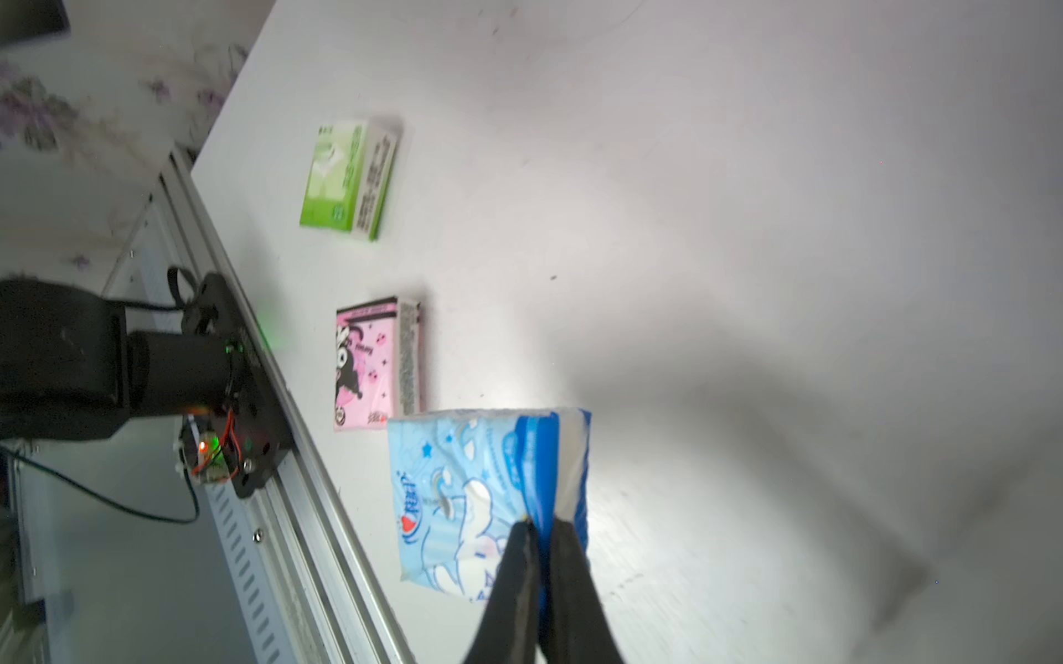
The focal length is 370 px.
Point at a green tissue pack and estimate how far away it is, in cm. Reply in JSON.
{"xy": [356, 146], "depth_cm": 24.4}
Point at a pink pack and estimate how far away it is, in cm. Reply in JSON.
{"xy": [378, 328], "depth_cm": 21.5}
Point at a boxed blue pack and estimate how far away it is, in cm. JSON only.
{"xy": [485, 468], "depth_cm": 10.2}
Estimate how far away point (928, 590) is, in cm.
12.6
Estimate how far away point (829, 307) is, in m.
0.147
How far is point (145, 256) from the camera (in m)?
0.426
